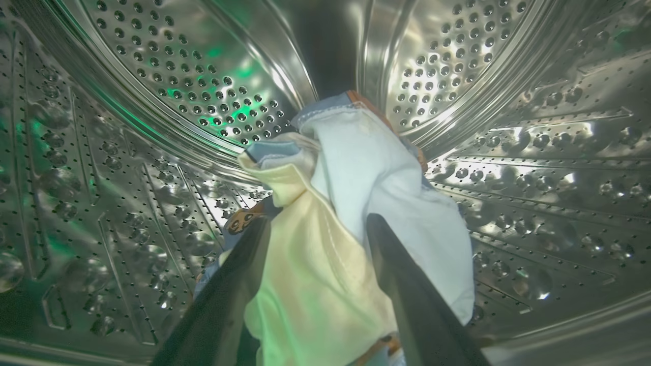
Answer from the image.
Estimate how far from the lens the surface at 456,160 is. Use centimetres. I'd say 27.9 centimeters.
Range to the surface at 535,120? Use centimetres. 22.8 centimeters or so.
Along the viewing direction, how far away is the surface at 485,84? Use centimetres. It's 25.5 centimeters away.
